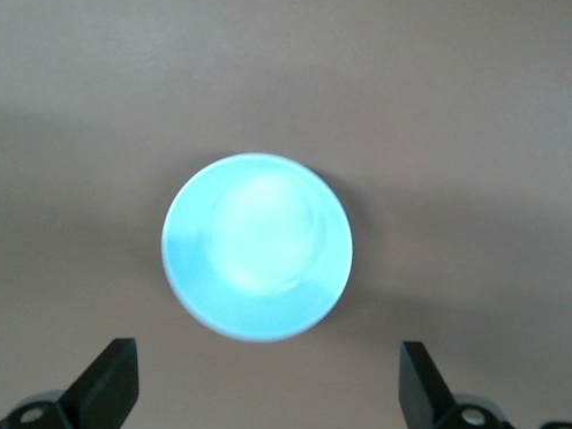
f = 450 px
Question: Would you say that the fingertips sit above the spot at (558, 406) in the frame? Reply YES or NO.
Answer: YES

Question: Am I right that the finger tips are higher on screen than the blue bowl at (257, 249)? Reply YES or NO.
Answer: NO

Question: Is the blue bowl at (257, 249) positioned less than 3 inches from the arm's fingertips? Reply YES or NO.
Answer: NO

